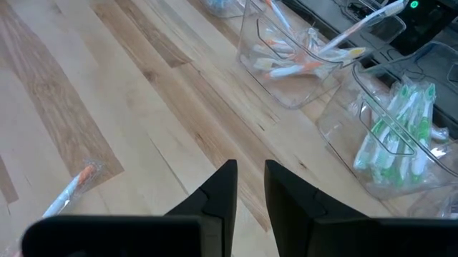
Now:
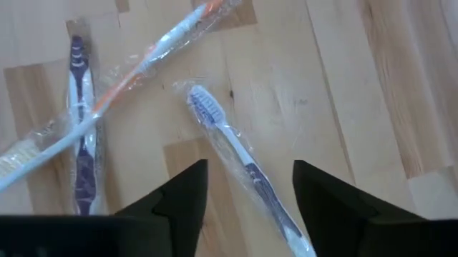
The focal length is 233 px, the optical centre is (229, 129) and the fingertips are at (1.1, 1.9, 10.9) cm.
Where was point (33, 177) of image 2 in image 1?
out of view
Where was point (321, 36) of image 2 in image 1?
[172, 162]
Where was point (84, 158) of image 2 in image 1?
out of view
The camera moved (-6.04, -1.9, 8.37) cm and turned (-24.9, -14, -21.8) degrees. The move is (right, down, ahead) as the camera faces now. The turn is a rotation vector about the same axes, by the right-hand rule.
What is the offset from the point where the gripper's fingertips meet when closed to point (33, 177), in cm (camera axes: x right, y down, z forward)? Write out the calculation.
In image 1: out of view, so can't triangulate
Depth ≈ 14.7 cm
Right of the camera ≈ -12.5 cm
Down from the camera ≈ 3.1 cm
Offset = (right, down, depth) - fingertips = (-12.5, 3.1, 14.7) - (1.1, 1.9, 10.9) = (-13.6, 1.2, 3.8) cm
Between the fingers? no
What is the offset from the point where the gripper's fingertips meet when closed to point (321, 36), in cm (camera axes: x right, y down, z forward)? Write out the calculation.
In image 1: (172, 162)
Lens distortion: small
Corrected for the turn = (172, 162) rotated by (24.9, 14, 21.8) degrees = (240, 48)
Shift in x = 240 - 321 = -81 px
Pixels from centre = 240 - 229 = 11 px
Depth = (focal length · move right - pixels from centre · move ahead) / shift = (233 · (-6.04) - 11 · 8.37) / (-81) = (-1407.32 - 92.07) / (-81) = -1499.39 / (-81) = 18.5 cm
Right of the camera ≈ 7.4 cm
Down from the camera ≈ -7.5 cm
Offset = (right, down, depth) - fingertips = (7.4, -7.5, 18.5) - (1.1, 1.9, 10.9) = (6.3, -9.4, 7.6) cm
Between the fingers? no
